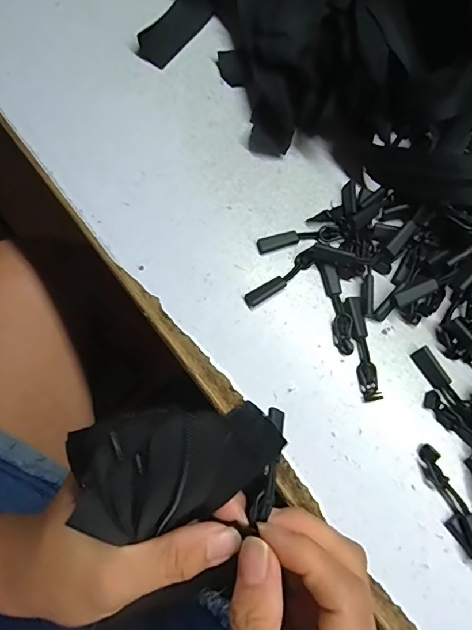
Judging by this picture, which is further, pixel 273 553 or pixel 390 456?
pixel 390 456

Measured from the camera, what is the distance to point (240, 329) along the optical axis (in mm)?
254

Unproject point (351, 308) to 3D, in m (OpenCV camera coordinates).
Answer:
(0.065, -0.003, 0.254)

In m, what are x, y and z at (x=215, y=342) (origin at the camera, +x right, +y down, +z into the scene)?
(-0.011, 0.016, 0.251)

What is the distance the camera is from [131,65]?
1.000ft

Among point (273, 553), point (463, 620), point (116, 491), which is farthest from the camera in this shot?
point (463, 620)

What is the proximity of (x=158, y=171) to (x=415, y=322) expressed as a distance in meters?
0.180

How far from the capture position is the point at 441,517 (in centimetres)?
22.8

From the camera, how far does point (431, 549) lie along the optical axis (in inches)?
8.80

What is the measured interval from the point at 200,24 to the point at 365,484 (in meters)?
0.314

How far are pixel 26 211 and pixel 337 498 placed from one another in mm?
1115

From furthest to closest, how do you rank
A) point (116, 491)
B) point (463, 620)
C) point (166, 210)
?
point (166, 210) → point (463, 620) → point (116, 491)

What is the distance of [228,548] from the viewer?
0.622 ft

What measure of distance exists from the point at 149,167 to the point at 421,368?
20.2 centimetres

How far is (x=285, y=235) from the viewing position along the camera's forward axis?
267mm

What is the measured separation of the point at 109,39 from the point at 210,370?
0.243m

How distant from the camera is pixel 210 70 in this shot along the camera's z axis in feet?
0.993

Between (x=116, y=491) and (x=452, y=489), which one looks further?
(x=452, y=489)

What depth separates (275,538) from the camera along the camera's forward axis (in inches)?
7.14

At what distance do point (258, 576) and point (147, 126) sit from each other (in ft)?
0.854

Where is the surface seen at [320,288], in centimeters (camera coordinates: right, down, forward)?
(4.9, -1.6, 26.1)

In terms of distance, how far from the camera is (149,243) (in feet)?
0.879

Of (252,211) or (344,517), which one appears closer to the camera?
(344,517)
